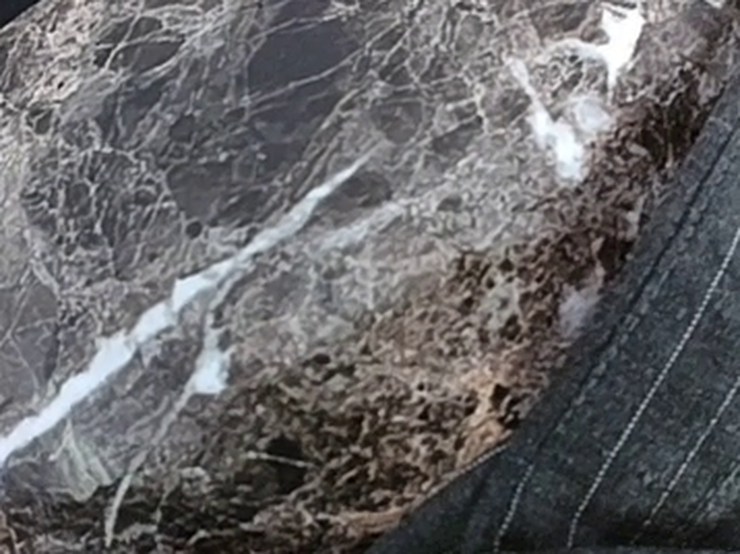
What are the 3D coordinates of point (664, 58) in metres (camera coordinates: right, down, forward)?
(0.062, -0.044, 0.134)

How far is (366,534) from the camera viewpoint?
0.117 meters

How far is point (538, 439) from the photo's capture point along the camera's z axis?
10.7 cm

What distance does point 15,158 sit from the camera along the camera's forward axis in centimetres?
13.4

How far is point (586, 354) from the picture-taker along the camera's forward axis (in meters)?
0.112

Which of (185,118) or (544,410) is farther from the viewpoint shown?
(185,118)

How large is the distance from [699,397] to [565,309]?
29mm

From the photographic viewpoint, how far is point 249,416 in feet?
0.398

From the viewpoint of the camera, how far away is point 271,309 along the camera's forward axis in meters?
0.125

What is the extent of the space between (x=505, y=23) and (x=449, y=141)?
2.9 cm

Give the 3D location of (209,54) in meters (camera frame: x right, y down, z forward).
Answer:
(-0.032, -0.045, 0.137)

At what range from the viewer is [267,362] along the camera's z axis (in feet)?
0.405

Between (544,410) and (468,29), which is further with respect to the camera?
(468,29)

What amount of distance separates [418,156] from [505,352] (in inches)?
1.55

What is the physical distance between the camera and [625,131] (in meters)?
0.131

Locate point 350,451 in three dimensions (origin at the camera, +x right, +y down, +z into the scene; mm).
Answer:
(-3, 30, 120)

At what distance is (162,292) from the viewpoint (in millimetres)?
127

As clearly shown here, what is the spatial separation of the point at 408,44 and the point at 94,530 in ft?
0.364

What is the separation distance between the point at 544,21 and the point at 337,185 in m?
0.055
